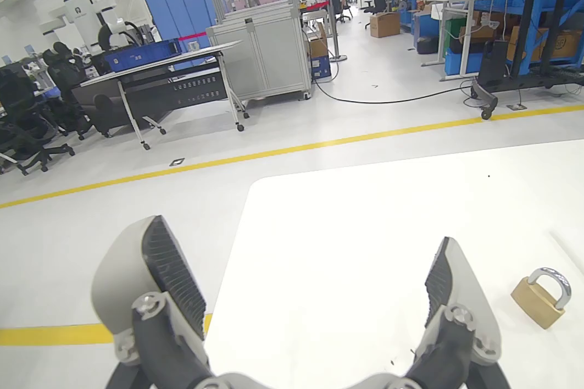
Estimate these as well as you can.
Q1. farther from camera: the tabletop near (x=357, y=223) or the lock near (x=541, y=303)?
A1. the tabletop

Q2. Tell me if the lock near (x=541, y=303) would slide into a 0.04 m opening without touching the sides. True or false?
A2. false

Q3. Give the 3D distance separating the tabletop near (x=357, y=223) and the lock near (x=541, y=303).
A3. 23.0 cm

